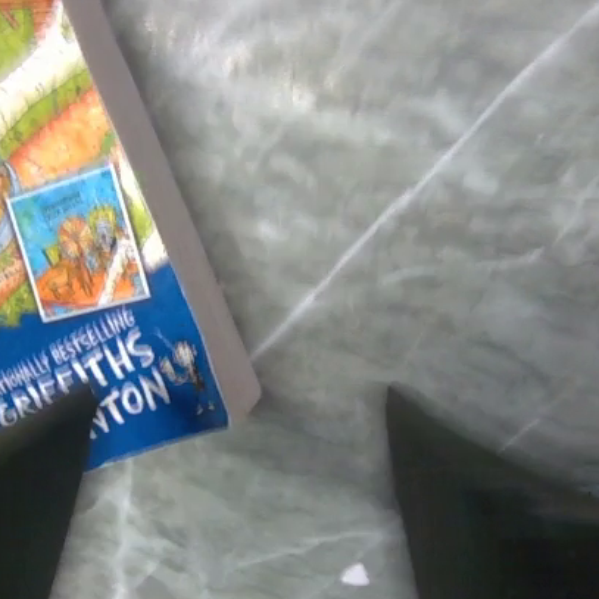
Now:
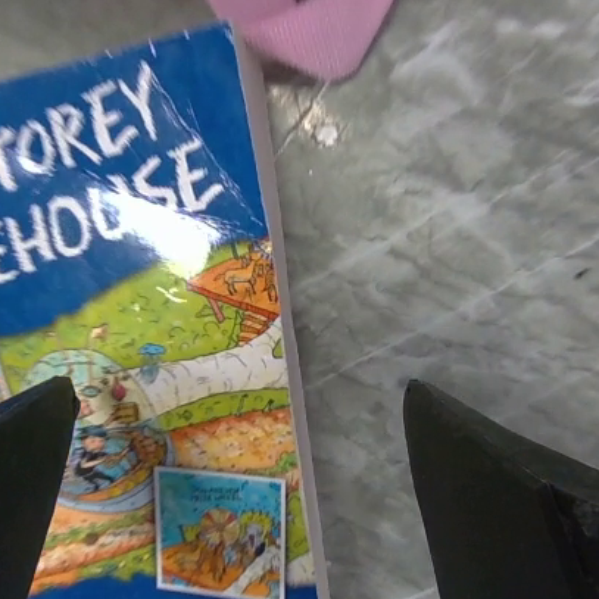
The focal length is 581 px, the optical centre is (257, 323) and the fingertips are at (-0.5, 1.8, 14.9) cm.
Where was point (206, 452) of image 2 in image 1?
[43, 166]
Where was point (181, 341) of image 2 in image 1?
out of view
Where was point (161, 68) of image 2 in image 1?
out of view
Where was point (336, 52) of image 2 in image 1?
out of view
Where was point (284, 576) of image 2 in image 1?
[141, 264]
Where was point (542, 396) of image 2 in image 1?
[370, 35]
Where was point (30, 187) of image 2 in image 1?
out of view
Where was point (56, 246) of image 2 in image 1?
out of view
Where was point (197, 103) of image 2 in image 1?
out of view
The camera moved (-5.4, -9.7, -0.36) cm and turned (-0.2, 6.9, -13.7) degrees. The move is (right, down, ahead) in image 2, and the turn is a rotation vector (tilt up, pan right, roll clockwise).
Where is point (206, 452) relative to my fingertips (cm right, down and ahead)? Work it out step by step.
Same point in image 1: (43, 166)
Lens distortion: small
Corrected for the turn = (43, 166) rotated by (0.2, -6.9, 13.7) degrees = (7, 99)
Disparity in y = 99 - 452 = -353 px
Pixels from centre = 99 - 323 = -224 px
Depth = (focal length * move down - pixels from centre * move ahead) / disparity = (581 * (-9.7) - (-224) * (-0.36)) / (-353) = (-5635.7 - 80.64) / (-353) = -5716.34 / (-353) = 16.2 cm
Right of the camera = (x - centre x) * depth / focal length = (206 - 257) * 16.2 / 581 = -1.4 cm
Down from the camera = (y - centre y) * depth / focal length = (452 - 323) * 16.2 / 581 = 3.6 cm
From the fingertips = (right, down, depth) - fingertips = (-1.4, 3.6, 16.2) - (-0.5, 1.8, 14.9) = (-0.9, 1.8, 1.3) cm
If I closed now, would that point be between the fingertips? no
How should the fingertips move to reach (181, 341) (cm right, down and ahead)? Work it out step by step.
Same point in image 1: out of view, so can't triangulate
Estimated depth ≈ 15.7 cm
Right of the camera = (x - centre x) * depth / focal length = (181 - 257) * 15.7 / 581 = -2.1 cm
Down from the camera = (y - centre y) * depth / focal length = (341 - 323) * 15.7 / 581 = 0.5 cm
From the fingertips = (right, down, depth) - fingertips = (-2.1, 0.5, 15.7) - (-0.5, 1.8, 14.9) = (-1.6, -1.3, 0.8) cm
If I closed now, would that point be between the fingertips? no
